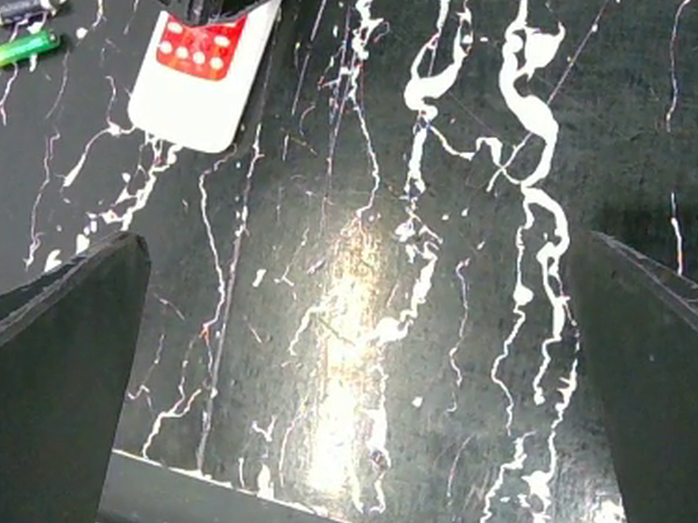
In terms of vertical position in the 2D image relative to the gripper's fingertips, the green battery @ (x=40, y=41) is further up.
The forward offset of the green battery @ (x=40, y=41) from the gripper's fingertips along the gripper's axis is 20.7 cm.
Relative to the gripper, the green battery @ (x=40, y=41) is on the left.
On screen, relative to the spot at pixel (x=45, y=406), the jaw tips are higher.
